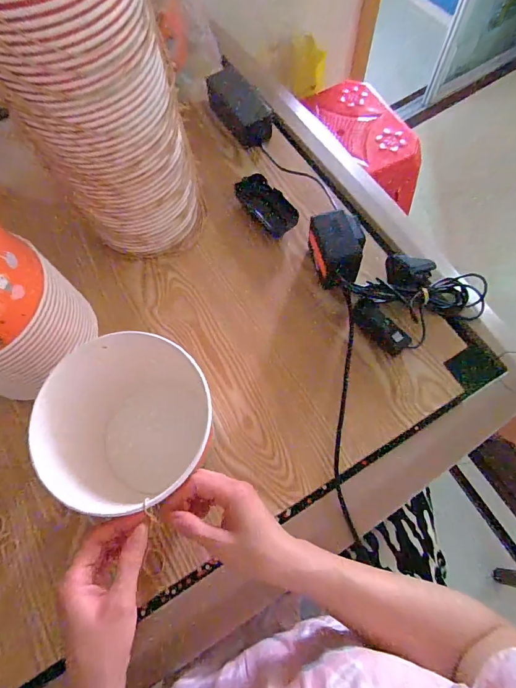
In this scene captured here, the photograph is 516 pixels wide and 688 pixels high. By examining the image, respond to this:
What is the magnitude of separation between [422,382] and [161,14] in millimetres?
622

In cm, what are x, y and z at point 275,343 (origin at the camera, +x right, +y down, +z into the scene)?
(2.3, 0.0, 50.4)

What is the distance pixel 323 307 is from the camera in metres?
0.507

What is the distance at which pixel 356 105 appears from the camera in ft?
3.000

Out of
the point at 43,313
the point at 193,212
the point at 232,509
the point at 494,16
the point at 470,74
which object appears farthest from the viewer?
the point at 470,74

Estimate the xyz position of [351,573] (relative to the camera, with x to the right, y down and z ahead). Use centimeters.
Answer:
(8.4, 20.7, 34.7)

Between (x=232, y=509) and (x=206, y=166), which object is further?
(x=206, y=166)

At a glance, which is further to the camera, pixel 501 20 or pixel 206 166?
pixel 501 20

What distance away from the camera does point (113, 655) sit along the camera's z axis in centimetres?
28.7

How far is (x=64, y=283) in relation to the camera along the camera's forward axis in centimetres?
48.3

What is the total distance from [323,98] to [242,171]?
46.1 centimetres

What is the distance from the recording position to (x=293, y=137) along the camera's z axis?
2.056 feet

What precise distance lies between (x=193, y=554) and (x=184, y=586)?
0.118 ft

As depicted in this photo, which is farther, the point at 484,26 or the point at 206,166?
the point at 484,26

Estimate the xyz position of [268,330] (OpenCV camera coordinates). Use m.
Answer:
(0.014, -0.019, 0.514)

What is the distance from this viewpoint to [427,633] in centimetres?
32.6

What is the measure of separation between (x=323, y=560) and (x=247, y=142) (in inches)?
23.60

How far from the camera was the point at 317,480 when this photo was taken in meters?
0.438

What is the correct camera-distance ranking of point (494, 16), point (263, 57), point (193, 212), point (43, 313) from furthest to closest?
point (494, 16)
point (263, 57)
point (193, 212)
point (43, 313)

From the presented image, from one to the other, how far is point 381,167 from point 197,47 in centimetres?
42.1

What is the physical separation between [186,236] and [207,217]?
0.045 m

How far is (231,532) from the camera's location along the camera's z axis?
13.23 inches

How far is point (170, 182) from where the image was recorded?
18.88 inches
